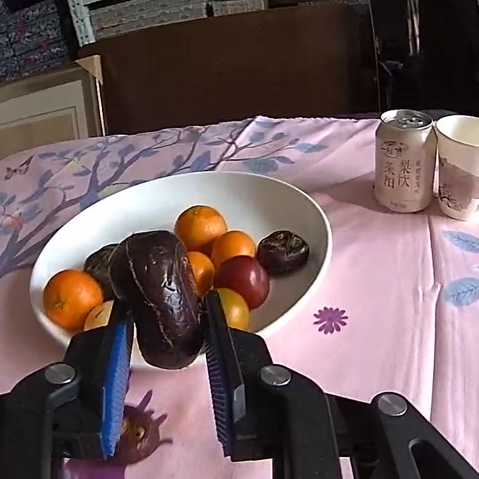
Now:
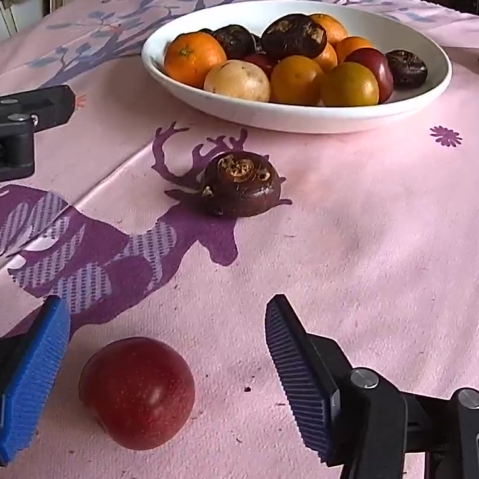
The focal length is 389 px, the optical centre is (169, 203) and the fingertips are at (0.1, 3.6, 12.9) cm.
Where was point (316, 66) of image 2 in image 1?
[182, 301]
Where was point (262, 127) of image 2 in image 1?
[143, 370]
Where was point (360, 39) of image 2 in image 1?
[236, 235]
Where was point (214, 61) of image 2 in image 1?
[90, 303]
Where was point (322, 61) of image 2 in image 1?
[197, 279]
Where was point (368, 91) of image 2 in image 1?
[236, 316]
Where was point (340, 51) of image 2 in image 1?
[216, 258]
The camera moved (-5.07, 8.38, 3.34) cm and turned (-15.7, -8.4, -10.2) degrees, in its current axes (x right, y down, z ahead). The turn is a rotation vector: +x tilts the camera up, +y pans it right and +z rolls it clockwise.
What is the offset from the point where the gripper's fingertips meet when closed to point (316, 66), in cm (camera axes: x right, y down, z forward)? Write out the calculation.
Same point in image 1: (182, 301)
Lens distortion: too large to triangulate
Depth ≈ 22.3 cm
Right of the camera ≈ 9.3 cm
Down from the camera ≈ -8.7 cm
From the fingertips = (right, down, depth) - fingertips = (9.3, -8.7, 22.3) - (0.1, 3.6, 12.9) = (9.2, -12.3, 9.4) cm
Between the fingers? no
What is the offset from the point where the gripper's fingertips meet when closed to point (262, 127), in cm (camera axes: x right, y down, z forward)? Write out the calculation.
Same point in image 1: (143, 370)
Lens distortion: too large to triangulate
Depth ≈ 22.7 cm
Right of the camera ≈ 5.7 cm
Down from the camera ≈ -4.6 cm
From the fingertips = (right, down, depth) - fingertips = (5.7, -4.6, 22.7) - (0.1, 3.6, 12.9) = (5.6, -8.2, 9.8) cm
Between the fingers? no
